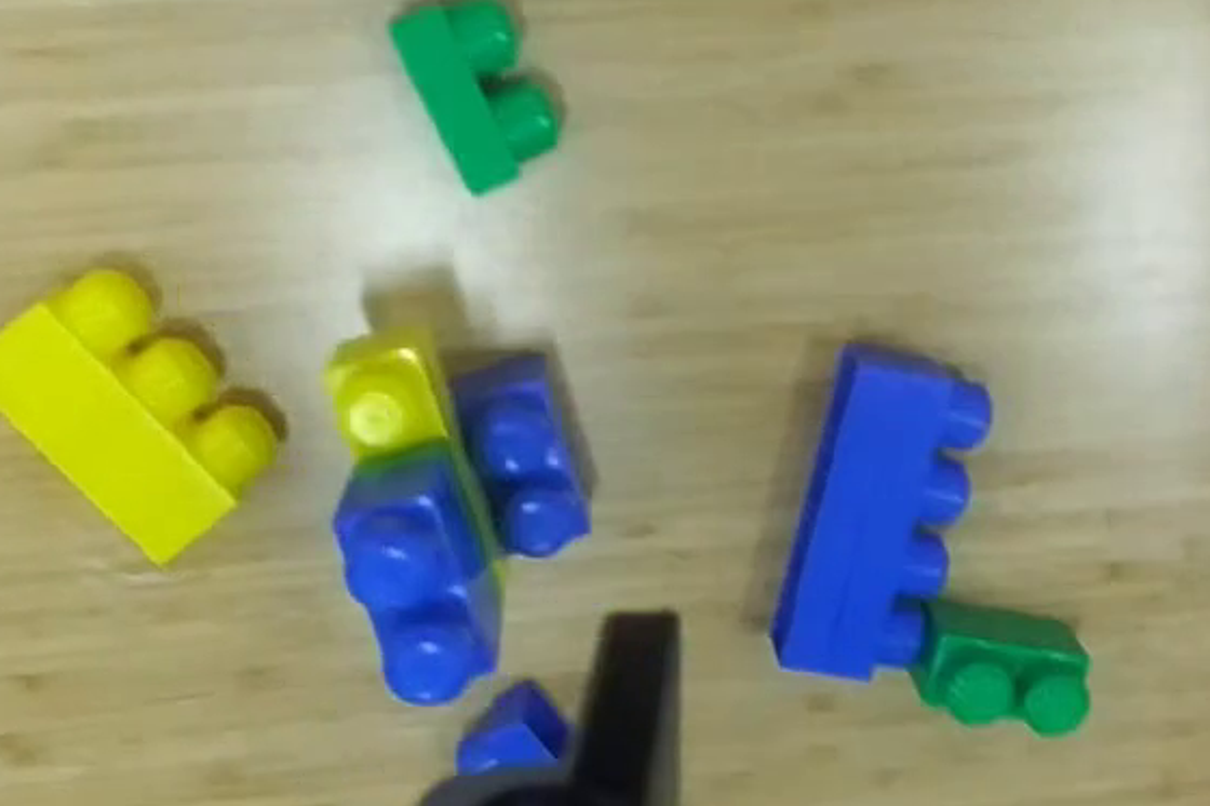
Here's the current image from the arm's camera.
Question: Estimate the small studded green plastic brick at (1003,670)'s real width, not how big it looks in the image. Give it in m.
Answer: About 0.063 m.

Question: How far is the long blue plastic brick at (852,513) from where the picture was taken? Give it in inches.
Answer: About 23.6 in.

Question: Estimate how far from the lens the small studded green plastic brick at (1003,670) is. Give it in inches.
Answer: About 24.1 in.

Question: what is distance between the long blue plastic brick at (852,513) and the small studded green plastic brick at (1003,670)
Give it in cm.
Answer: About 8.6 cm.

